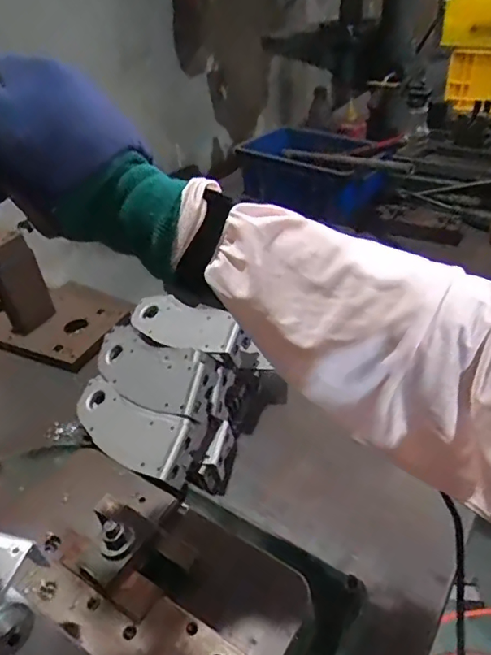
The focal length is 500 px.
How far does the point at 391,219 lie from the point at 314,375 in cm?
81.5

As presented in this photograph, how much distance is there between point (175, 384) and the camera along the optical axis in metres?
0.57

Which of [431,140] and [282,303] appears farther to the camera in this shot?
[431,140]

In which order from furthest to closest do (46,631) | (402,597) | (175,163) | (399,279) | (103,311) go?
(175,163) → (103,311) → (402,597) → (46,631) → (399,279)

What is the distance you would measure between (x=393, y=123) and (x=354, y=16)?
30.6 centimetres

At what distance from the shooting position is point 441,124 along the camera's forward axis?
3.789ft

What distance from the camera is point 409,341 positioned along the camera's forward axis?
0.26m

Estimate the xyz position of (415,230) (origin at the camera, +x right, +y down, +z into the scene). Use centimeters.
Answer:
(34.4, -19.6, 101.7)

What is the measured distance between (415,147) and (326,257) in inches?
39.76

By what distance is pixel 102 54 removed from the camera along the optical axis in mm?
1465

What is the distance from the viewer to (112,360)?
0.64 metres

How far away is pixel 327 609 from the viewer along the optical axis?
42.8 cm

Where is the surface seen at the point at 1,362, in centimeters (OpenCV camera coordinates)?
(-38.7, 5.5, 79.7)

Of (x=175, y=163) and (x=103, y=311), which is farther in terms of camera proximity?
(x=175, y=163)

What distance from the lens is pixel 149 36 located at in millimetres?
1426

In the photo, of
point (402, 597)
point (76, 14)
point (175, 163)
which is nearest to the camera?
point (402, 597)

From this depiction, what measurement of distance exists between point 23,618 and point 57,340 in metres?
0.54

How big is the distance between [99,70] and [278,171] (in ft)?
2.48

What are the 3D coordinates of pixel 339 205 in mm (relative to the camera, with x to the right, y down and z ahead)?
(203, -265, 1091)

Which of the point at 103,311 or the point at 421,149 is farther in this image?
the point at 421,149

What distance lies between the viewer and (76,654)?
28.6cm

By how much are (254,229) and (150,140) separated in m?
1.52

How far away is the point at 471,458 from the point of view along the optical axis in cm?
27.2
